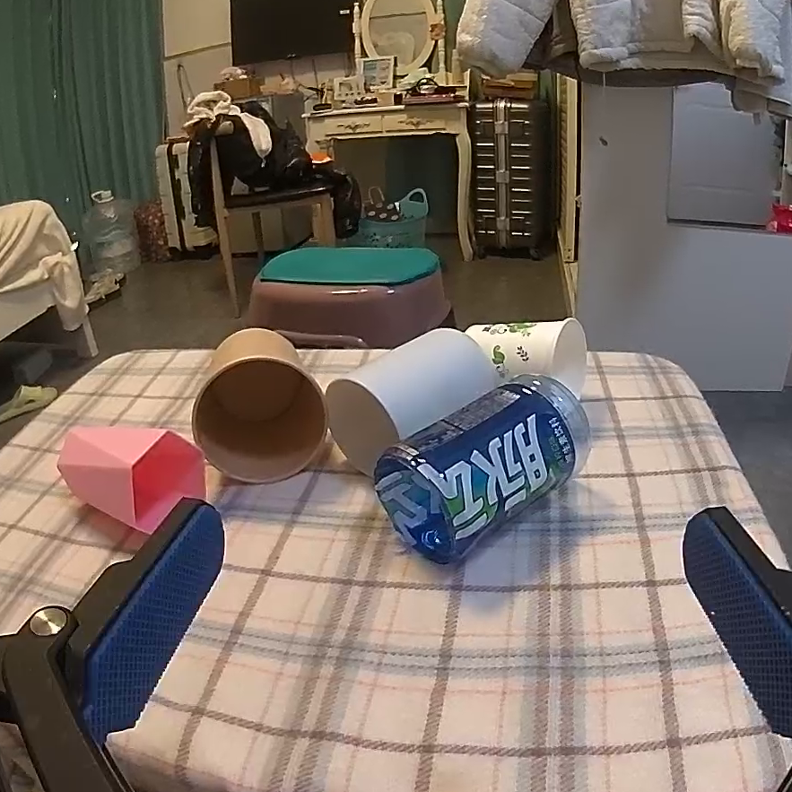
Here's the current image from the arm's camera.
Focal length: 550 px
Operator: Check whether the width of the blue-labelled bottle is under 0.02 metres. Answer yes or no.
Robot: No.
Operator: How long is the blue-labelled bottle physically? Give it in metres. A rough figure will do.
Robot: 0.12
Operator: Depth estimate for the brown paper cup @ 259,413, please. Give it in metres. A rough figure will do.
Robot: 0.40
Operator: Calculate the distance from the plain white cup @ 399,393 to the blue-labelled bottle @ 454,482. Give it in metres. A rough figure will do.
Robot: 0.09
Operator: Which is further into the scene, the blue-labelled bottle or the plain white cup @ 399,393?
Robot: plain white cup
